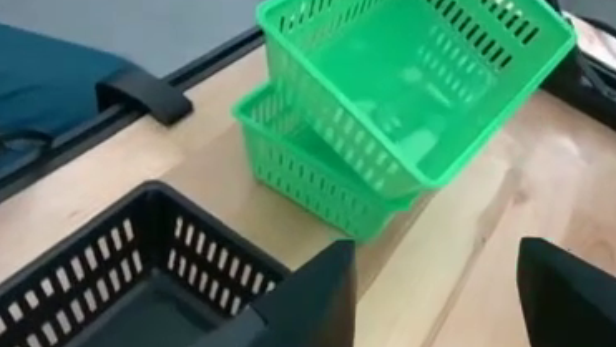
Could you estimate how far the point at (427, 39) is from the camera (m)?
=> 0.335
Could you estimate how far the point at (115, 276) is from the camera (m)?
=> 0.270
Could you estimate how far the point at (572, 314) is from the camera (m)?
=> 0.077
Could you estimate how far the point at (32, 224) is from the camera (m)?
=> 0.303
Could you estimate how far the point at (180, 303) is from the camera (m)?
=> 0.284
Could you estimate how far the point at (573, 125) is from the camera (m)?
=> 0.453
